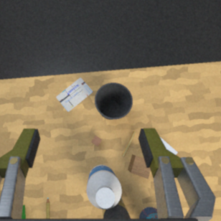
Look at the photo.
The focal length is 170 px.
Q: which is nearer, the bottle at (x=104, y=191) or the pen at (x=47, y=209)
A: The bottle, I think.
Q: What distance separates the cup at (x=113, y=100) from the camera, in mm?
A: The camera is 445 millimetres from the cup at (x=113, y=100).
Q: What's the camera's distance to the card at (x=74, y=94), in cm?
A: Looks like 44.2 centimetres.
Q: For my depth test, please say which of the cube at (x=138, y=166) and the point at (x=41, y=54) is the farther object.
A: It's the point at (x=41, y=54).
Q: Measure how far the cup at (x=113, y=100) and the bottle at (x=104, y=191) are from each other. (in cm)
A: Estimated: 23.2 centimetres.
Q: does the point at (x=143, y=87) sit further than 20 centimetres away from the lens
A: Yep
